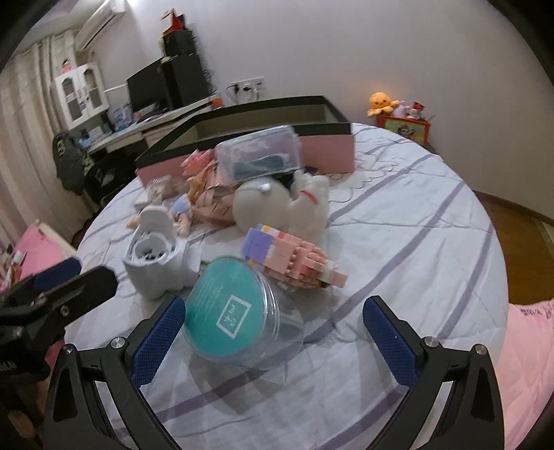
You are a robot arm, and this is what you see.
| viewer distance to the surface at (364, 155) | 252 millimetres. |
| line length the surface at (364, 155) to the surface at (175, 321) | 277 millimetres. |
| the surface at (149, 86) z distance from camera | 1169 millimetres. |
